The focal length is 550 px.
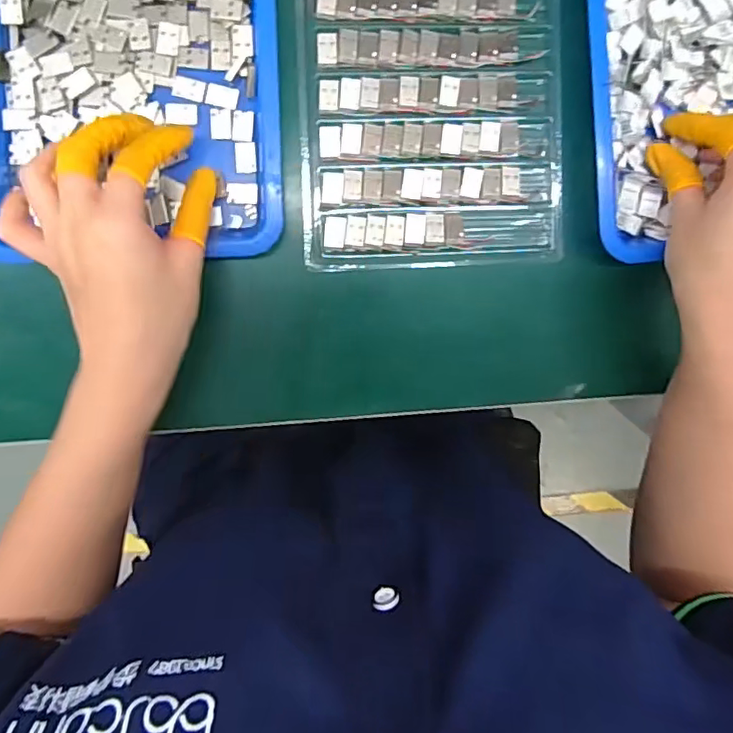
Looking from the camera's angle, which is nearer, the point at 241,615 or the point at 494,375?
the point at 241,615

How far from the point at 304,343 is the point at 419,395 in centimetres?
8.7

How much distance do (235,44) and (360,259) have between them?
0.148 metres

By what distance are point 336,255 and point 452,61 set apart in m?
0.140

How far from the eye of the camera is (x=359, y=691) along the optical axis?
205mm

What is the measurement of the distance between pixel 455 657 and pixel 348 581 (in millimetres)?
51

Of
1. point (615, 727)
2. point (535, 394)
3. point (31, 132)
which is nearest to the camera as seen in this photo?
point (615, 727)

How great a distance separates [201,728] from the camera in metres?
0.204

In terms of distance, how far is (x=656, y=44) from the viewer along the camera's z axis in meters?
0.313

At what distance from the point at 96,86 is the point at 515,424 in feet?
1.614

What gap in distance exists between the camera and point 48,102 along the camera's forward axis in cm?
29.0

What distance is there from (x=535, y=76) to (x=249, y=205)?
0.644 ft

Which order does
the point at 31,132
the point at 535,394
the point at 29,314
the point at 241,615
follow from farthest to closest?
the point at 535,394, the point at 29,314, the point at 31,132, the point at 241,615

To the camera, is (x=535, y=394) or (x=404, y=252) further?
(x=535, y=394)

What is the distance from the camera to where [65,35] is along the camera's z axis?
11.06 inches

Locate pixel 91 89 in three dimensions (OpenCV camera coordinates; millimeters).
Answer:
(-161, -164, 291)

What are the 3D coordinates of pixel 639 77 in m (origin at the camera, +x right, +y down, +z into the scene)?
(0.172, -0.184, 0.323)

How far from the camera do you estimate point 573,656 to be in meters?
0.223

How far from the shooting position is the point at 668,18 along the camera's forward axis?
30.9cm

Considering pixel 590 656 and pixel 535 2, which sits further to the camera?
pixel 535 2

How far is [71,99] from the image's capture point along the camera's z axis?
29.1 cm

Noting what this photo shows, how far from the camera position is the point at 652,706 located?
21.8 cm

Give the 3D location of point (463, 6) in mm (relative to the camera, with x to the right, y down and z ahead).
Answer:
(60, -223, 304)
